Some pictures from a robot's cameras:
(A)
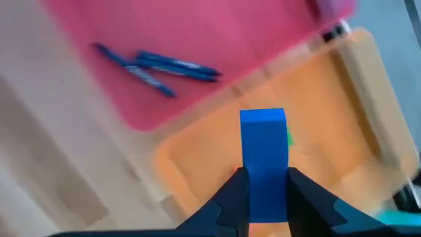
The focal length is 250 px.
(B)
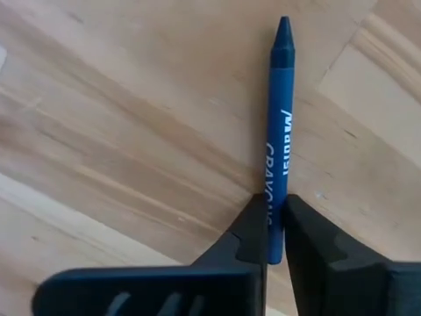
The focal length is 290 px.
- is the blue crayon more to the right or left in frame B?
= right
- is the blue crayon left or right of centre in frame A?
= left
